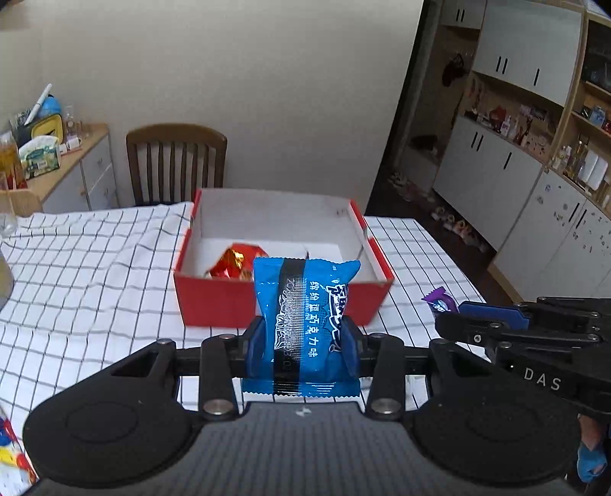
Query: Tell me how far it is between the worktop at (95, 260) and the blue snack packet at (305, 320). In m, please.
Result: Estimated: 0.471 meters.
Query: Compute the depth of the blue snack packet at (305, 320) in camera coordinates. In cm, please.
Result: That's 14.8 centimeters.
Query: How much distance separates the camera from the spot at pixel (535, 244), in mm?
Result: It's about 1505 millimeters away.
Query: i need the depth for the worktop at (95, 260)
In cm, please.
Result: Roughly 42.5 centimeters from the viewpoint.
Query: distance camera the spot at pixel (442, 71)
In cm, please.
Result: Somewhere near 233.2 centimeters.
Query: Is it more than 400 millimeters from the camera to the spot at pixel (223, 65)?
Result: Yes
